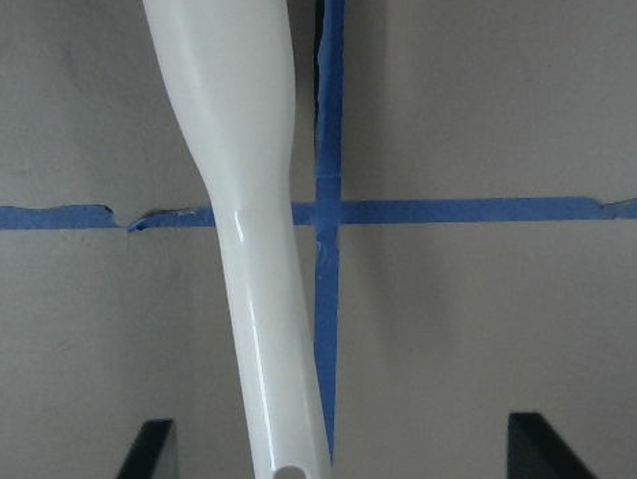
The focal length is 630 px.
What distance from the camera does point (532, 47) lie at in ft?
0.740

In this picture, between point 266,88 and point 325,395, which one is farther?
point 325,395

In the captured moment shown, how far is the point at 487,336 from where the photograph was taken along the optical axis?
0.276 metres

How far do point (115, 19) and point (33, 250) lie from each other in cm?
9.7

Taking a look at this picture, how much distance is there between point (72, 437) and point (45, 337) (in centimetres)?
5.3

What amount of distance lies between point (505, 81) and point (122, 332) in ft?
0.597

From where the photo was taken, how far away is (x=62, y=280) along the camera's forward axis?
0.830 feet

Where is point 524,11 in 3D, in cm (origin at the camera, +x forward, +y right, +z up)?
(22.0, 7.2, 7.9)

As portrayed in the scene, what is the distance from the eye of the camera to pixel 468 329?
274 millimetres

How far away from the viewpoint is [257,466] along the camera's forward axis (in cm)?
19.7

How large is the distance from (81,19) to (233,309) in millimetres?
113

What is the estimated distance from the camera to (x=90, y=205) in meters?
0.240

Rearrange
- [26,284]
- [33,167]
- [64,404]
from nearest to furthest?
[33,167] → [26,284] → [64,404]

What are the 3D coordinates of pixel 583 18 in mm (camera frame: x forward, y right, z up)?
(223, 93, 78)

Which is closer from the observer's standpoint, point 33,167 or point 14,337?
point 33,167

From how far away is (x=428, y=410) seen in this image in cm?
29.1

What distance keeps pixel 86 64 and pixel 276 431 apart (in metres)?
0.140

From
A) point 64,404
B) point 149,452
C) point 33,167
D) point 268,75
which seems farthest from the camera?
point 64,404

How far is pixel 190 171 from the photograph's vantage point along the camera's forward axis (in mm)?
237

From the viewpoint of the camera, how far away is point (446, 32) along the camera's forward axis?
0.221m

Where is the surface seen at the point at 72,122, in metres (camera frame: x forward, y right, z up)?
(0.226, -0.090, 0.043)

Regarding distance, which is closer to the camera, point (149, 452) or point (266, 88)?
point (149, 452)

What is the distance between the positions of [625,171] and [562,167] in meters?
0.025
